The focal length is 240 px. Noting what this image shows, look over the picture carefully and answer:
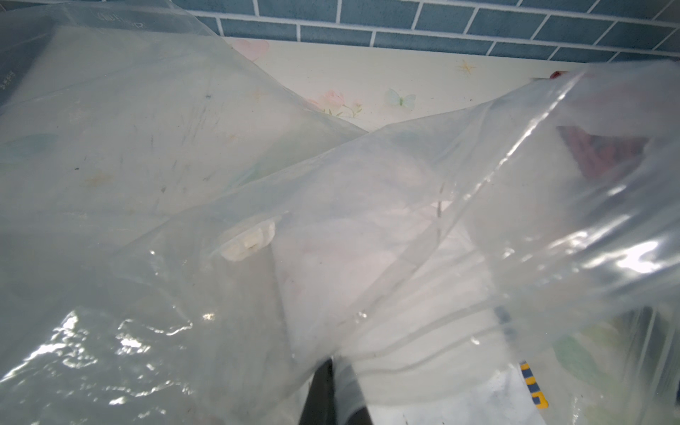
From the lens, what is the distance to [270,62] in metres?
0.332

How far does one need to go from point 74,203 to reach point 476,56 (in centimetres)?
55.8

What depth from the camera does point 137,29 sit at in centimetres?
32.9

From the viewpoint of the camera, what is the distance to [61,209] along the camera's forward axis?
21.7cm

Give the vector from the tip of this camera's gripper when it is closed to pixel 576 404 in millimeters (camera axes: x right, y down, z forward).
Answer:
(197, 89, 97)

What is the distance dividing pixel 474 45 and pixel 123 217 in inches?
21.89

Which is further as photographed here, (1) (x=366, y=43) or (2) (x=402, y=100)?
(1) (x=366, y=43)

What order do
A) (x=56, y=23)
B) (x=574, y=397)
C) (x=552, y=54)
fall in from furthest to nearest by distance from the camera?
(x=552, y=54), (x=56, y=23), (x=574, y=397)

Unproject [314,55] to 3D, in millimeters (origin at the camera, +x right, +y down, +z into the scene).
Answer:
(-28, -227, 349)

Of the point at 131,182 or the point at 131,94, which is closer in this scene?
the point at 131,182

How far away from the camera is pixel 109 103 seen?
27.2cm

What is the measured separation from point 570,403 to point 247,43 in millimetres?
520

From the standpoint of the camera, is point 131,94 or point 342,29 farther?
point 342,29

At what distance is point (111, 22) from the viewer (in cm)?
32.2

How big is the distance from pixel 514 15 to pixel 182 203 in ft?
1.789

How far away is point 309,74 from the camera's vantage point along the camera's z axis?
1.083ft

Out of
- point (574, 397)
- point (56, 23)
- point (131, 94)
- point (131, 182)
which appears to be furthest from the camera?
point (56, 23)

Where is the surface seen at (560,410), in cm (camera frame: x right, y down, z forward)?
(18.2, 14.2, 18.9)

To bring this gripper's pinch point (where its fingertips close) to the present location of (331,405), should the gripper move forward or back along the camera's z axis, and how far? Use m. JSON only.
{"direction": "back", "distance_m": 0.026}

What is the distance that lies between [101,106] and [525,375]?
19.22 inches

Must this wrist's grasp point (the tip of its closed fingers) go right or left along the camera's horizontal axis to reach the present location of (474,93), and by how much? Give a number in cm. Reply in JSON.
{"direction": "right", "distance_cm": 20.8}

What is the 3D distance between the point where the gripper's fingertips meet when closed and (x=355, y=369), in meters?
0.090

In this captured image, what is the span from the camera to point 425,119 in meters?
0.298

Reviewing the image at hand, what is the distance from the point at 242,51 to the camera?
1.103 feet

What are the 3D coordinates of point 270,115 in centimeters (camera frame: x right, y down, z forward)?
(-7.7, -11.9, 29.1)

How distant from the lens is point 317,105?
0.306 metres
